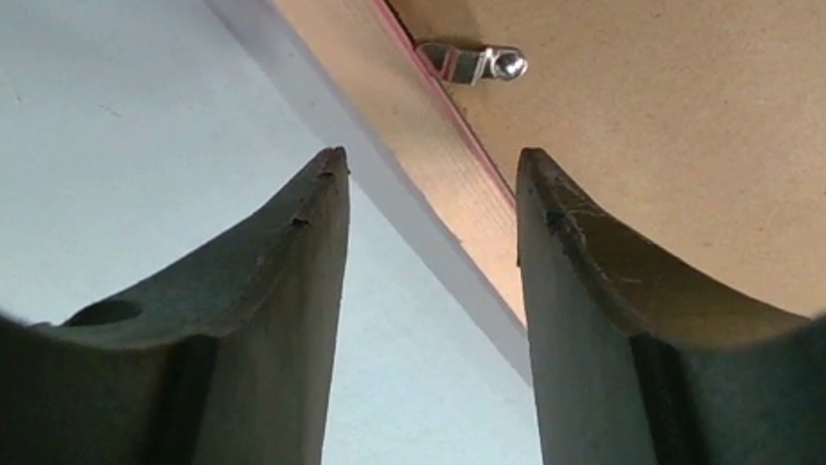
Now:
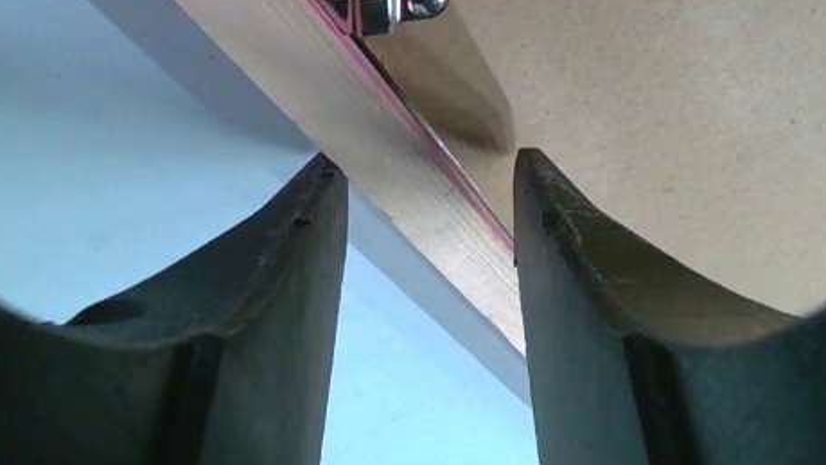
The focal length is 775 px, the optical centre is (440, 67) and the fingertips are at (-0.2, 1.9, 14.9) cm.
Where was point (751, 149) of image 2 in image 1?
[785, 215]
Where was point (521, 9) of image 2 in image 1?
[584, 79]
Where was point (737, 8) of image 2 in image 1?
[775, 90]
